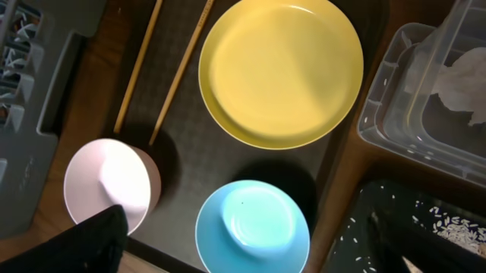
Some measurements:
nearest to the jaws — the black tray at (203, 159) or the thin wooden chopstick at (159, 120)? Answer in a sentence. Of the black tray at (203, 159) and the thin wooden chopstick at (159, 120), the one closer to the gripper's fingertips is the black tray.
How far apart sideways are the gripper tips and the round yellow plate at (281, 61), and in what direction? Give it in cm. Answer in a sentence. Measured sideways from the fingers, the position of the round yellow plate at (281, 61) is 5 cm right.
Distance from the end of the fingers to the grey dish rack at (46, 25), please. Give it in cm. Answer in a sentence. The gap between the jaw tips and the grey dish rack at (46, 25) is about 35 cm.
What is the depth gap between the gripper fingertips and the round yellow plate at (281, 61), along the approach direction only? Give it in cm. Answer in a sentence. Along the gripper's pointing direction, the round yellow plate at (281, 61) lies ahead of the fingertips by 24 cm.
